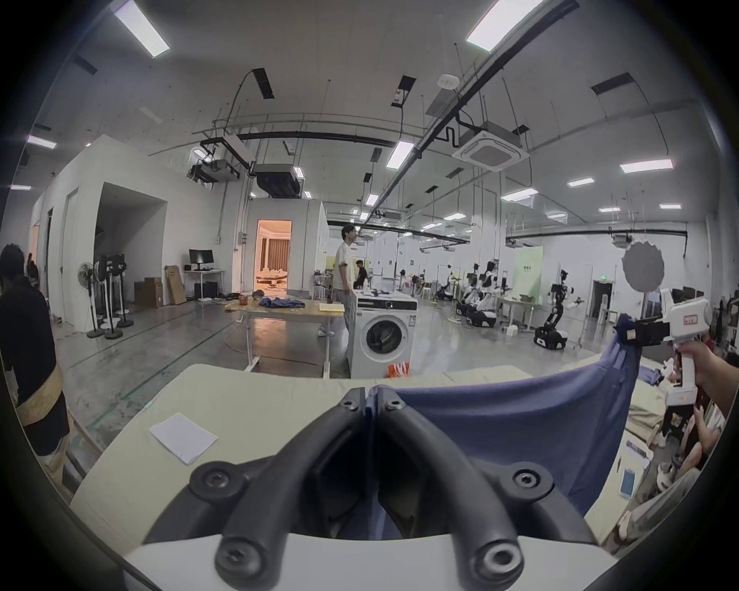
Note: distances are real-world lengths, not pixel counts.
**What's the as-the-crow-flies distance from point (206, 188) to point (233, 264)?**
Measured point to point, point (206, 188) and point (233, 264) are 2.39 m apart.

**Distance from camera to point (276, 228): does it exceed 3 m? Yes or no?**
Yes.

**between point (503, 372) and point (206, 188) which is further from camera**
Comparing how far point (503, 372) and point (206, 188) are from the camera, the farther is point (206, 188).

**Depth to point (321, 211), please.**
The estimated depth of point (321, 211) from the camera is 6.77 m.

